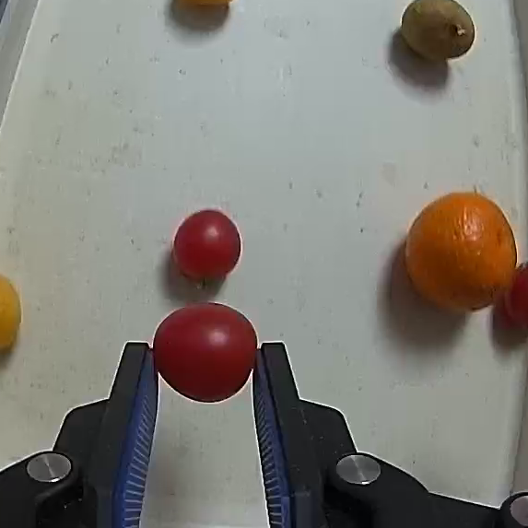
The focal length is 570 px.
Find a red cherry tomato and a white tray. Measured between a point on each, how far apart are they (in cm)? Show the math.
Red cherry tomato: at (202, 343), depth ≈ 11.5 cm
White tray: at (110, 114), depth ≈ 18.7 cm
Difference in the image plane ≈ 6.7 cm
Depth difference = 18.7 - 11.5 = 7.2 cm
Distance = √(difference in the image plane² + depth difference²) = √(6.7² + 7.2²) = 9.8 cm
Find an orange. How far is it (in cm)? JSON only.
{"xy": [458, 247], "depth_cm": 16.2}
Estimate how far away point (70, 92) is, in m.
0.187
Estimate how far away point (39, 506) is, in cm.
7.1
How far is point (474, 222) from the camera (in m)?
0.164
